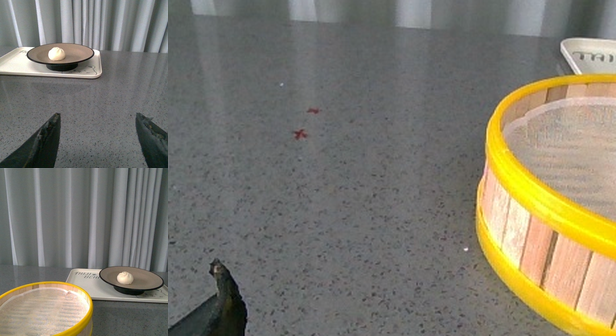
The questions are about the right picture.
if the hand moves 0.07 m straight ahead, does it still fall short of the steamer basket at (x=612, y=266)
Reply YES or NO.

YES

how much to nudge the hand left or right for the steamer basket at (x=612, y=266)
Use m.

Right: 0.078 m

